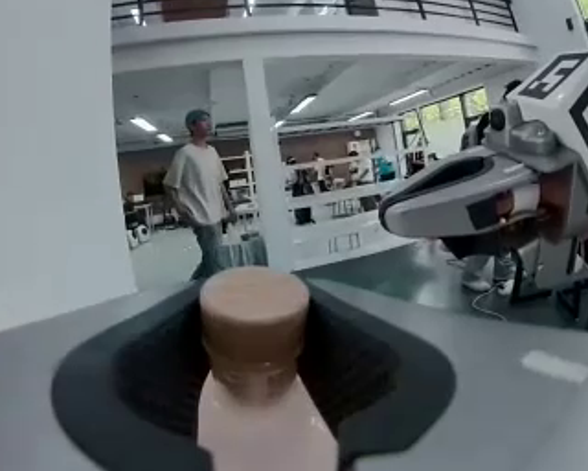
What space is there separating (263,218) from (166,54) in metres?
1.944

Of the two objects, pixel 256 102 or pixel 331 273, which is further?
pixel 331 273

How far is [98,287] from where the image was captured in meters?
0.627

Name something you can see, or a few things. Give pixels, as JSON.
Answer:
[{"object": "container", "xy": [260, 422]}]

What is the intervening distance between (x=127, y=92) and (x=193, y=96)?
89.9 cm

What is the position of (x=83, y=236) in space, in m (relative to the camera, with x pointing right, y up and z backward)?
(-0.496, -0.030, -0.563)

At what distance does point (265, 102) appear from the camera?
2474 mm

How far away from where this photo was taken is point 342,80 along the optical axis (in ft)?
11.664

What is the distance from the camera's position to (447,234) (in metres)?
0.186

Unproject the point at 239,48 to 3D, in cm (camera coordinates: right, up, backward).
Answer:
(-50.5, 185.1, -231.1)

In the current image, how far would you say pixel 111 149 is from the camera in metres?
0.787

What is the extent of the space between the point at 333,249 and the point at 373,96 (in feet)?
9.985

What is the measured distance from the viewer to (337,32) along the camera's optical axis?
255.7cm

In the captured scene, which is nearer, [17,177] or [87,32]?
[17,177]

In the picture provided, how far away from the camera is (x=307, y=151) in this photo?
17.704 ft

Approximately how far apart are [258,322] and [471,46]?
187.94 inches

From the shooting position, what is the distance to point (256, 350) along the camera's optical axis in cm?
10.2

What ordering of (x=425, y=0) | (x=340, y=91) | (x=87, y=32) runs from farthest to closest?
1. (x=340, y=91)
2. (x=425, y=0)
3. (x=87, y=32)
